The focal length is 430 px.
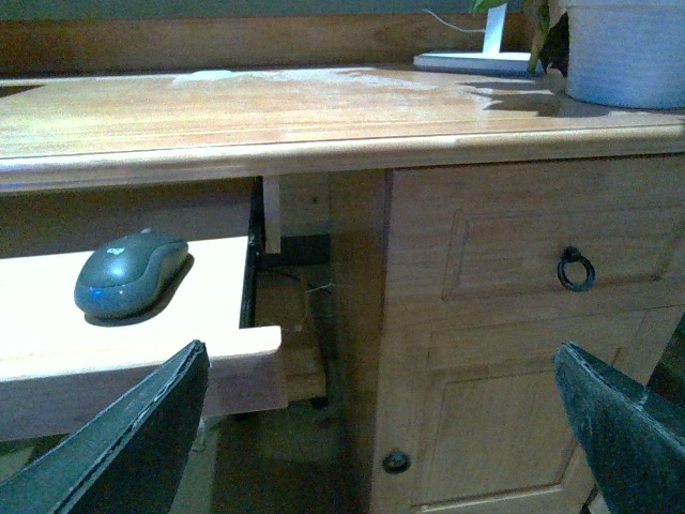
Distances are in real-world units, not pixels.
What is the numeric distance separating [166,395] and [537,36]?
58.6cm

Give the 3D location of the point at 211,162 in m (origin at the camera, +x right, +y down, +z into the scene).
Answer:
(-0.104, -0.079, 0.336)

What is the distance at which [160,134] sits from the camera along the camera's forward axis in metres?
0.373

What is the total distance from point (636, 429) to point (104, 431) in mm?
93

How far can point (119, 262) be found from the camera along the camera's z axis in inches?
10.75

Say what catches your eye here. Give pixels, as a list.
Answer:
- ring handle (577, 269)

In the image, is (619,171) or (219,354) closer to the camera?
(219,354)

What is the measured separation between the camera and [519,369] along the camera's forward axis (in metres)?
0.533

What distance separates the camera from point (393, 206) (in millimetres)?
384

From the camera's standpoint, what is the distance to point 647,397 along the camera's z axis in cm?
7.9

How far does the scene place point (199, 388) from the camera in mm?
97

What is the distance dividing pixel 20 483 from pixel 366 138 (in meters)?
0.331

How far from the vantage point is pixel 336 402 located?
1.141 metres

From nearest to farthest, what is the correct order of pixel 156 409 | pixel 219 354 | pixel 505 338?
pixel 156 409
pixel 219 354
pixel 505 338

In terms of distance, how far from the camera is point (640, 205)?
1.372 feet

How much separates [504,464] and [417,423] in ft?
0.613

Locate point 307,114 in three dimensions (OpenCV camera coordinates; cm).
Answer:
(-3.7, -15.5, 44.5)

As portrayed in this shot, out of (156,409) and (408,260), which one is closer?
(156,409)
